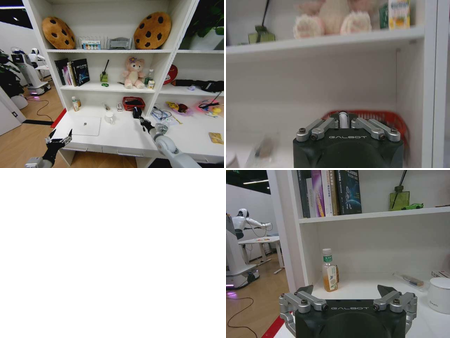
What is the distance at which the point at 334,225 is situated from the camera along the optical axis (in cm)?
77.5

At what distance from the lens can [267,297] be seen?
2070 millimetres

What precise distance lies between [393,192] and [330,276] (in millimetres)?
494

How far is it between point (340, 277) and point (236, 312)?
5.855ft

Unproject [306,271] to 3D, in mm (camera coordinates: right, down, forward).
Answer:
(-144, 71, 602)

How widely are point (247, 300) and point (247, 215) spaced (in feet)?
5.507

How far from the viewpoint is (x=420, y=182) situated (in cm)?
65.2

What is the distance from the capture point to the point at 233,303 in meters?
1.990

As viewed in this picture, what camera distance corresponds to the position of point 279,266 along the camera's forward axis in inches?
138.33

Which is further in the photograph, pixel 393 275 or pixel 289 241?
pixel 289 241

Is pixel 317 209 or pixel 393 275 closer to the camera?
pixel 317 209

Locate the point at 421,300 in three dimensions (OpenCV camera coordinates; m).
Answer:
(0.318, 0.172, 0.521)

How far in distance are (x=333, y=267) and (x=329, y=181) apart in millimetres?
349

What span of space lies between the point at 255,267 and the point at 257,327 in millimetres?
1623

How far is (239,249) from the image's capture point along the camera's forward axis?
7.971 feet

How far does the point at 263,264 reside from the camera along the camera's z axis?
3.723 m

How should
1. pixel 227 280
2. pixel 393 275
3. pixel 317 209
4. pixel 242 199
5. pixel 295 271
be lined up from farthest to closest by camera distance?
pixel 242 199
pixel 227 280
pixel 295 271
pixel 393 275
pixel 317 209

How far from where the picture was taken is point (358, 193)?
2.229ft

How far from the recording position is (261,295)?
214.5 centimetres

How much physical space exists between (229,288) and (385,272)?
2.785m

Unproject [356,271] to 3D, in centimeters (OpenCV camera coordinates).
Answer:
(10.7, 9.3, 82.5)

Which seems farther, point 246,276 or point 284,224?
point 246,276

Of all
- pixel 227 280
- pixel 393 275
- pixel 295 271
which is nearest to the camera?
pixel 393 275
